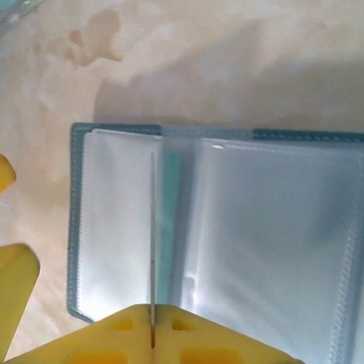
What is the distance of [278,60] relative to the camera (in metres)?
0.14

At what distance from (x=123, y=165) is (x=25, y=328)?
0.477 feet

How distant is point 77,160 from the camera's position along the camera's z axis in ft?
0.65

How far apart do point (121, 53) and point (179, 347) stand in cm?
15.2

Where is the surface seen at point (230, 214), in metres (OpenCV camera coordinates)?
(0.017, 0.012, 0.146)

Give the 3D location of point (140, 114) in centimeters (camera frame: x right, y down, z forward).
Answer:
(-2.0, -3.1, 18.2)

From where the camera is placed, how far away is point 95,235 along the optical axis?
0.19m

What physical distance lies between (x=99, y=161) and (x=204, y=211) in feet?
0.21

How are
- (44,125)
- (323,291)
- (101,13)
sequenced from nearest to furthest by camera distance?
(323,291) → (101,13) → (44,125)

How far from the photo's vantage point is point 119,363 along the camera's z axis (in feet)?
0.23

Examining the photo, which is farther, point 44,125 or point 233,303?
point 44,125

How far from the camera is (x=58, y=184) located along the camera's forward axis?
22.1 centimetres

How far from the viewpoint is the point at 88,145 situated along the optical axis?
0.19m

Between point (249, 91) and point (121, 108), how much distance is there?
0.222 ft

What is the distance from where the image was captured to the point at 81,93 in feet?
0.68

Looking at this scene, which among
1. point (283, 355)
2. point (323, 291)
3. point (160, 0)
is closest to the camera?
point (283, 355)

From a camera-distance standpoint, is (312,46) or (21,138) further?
(21,138)

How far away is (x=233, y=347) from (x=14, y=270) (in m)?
0.08

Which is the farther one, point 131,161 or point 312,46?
point 131,161

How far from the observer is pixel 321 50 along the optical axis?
13.3 cm

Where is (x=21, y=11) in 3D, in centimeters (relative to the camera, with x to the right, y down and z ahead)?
(-9.9, -10.5, 23.1)

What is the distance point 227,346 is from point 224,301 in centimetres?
7.9

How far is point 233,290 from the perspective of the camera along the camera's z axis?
14.6cm
